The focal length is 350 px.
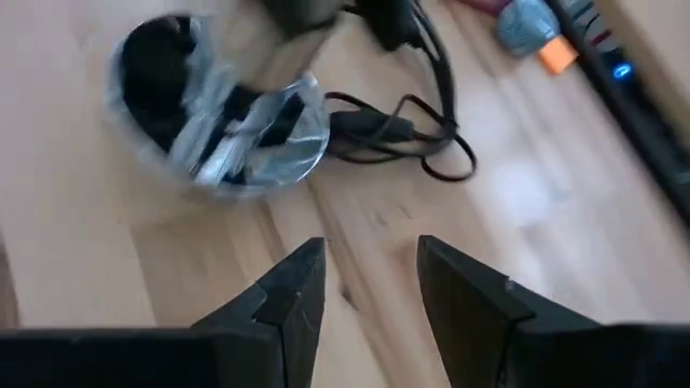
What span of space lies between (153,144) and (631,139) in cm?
55.5

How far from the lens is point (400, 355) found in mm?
207

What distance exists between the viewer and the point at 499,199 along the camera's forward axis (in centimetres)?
30.4

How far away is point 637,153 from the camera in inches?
17.96

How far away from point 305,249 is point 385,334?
5.53 inches

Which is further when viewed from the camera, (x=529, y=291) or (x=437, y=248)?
(x=437, y=248)

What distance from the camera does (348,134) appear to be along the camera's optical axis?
241mm

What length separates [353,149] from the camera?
0.814ft

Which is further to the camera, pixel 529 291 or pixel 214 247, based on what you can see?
pixel 214 247

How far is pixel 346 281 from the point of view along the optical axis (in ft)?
0.696

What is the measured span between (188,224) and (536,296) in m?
0.168

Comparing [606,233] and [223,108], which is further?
[606,233]

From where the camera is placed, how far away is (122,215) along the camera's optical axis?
0.172 meters

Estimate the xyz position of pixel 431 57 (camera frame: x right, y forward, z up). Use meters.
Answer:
(0.082, 0.324, 0.128)

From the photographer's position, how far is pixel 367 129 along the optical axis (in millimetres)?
247

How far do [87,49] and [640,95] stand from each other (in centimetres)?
61.8

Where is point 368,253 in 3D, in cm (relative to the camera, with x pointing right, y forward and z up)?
(1.6, 22.6, -3.8)
